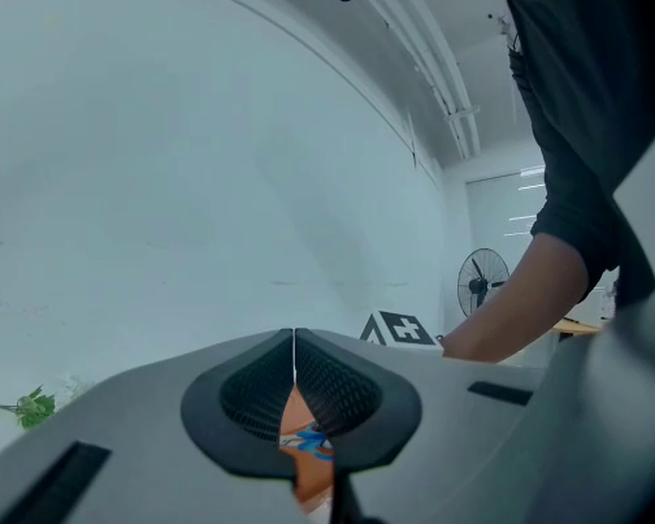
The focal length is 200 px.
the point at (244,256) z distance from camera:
46.7 centimeters
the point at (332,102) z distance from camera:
70.7 centimeters
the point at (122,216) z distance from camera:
25.6 centimeters
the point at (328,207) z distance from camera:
68.6 centimeters
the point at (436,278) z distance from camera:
178.8 centimeters
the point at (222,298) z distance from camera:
42.7 centimeters
